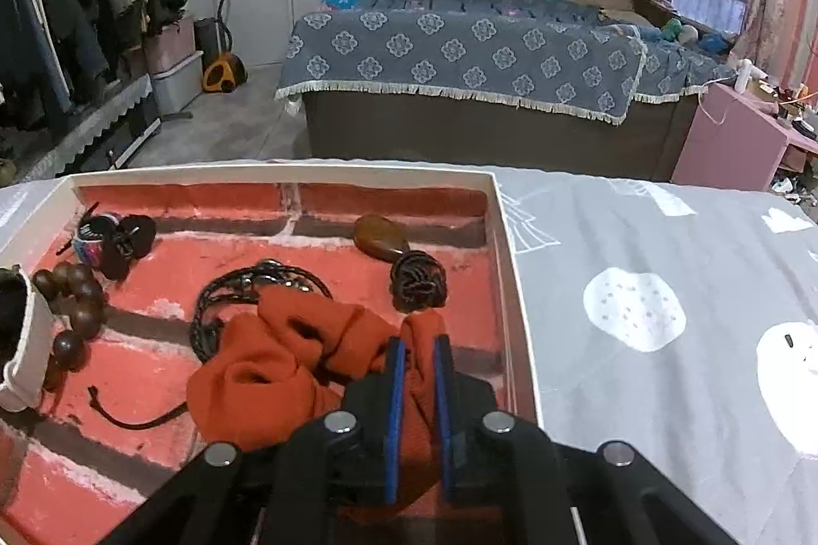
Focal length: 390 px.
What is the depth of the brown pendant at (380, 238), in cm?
22.4
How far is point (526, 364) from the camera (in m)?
0.130
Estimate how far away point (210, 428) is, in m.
0.086
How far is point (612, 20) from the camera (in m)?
2.287
